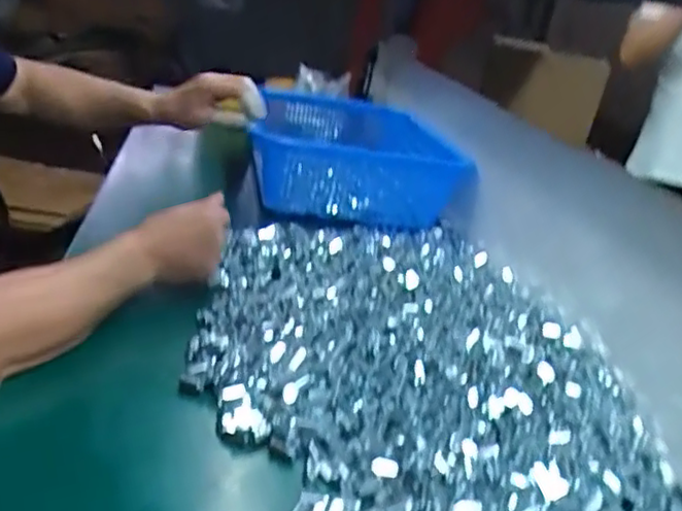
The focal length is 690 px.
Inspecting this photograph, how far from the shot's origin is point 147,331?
68.0 cm

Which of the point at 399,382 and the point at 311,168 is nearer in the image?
the point at 399,382

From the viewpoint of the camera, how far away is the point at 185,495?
1.655 ft

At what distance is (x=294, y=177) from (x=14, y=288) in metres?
0.57

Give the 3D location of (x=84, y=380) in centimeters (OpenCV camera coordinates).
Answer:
(-22.7, 11.1, 60.9)

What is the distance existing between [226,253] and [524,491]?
0.48 metres

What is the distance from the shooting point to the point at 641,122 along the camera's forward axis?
6.001 feet

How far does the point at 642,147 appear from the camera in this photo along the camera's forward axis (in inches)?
70.31

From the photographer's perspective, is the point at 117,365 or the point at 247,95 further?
the point at 247,95

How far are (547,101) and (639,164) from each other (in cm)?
71.1

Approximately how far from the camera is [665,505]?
0.56 meters

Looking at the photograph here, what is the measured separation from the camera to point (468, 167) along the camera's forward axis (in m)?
1.05

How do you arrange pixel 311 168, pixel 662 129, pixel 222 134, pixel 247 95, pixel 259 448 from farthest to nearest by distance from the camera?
pixel 662 129 → pixel 222 134 → pixel 311 168 → pixel 247 95 → pixel 259 448

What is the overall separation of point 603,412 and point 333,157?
0.63m

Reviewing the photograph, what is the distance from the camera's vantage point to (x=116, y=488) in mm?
485

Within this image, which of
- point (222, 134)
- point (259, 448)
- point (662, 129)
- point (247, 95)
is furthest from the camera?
point (662, 129)

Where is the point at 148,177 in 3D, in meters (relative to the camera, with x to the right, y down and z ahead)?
(-0.372, -0.151, 1.328)

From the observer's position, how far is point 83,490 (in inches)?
18.68

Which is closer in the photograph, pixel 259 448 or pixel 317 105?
pixel 259 448

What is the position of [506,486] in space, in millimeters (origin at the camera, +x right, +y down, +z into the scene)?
(129, 181, 537)

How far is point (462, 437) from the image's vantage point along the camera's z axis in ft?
1.93

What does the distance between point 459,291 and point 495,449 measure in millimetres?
256
